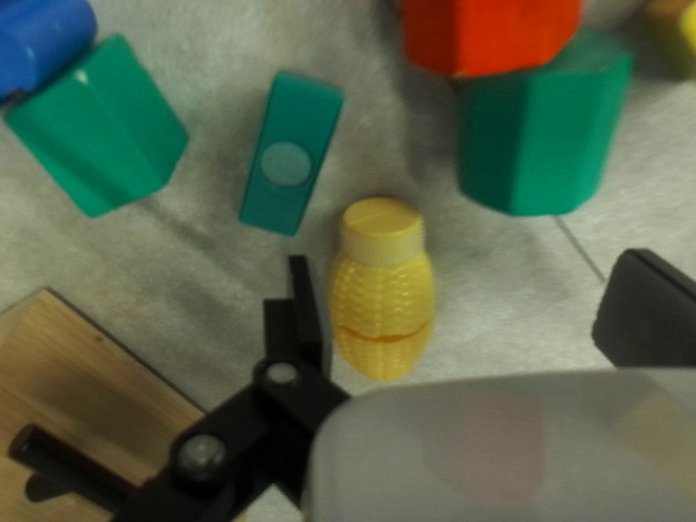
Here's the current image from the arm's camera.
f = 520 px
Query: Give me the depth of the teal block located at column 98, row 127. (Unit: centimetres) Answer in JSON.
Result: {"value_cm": 14.6}
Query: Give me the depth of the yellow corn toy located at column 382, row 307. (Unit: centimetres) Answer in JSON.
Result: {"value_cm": 17.7}
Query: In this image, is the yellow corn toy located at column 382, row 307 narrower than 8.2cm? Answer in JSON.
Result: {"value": true}
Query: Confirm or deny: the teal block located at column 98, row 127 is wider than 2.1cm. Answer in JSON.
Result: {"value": true}
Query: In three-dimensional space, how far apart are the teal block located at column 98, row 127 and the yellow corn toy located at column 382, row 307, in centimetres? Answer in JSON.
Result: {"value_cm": 10.5}
